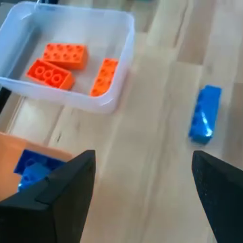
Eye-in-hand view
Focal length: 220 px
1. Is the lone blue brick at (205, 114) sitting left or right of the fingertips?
right
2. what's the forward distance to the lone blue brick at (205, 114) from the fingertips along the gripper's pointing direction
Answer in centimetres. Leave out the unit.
14.5
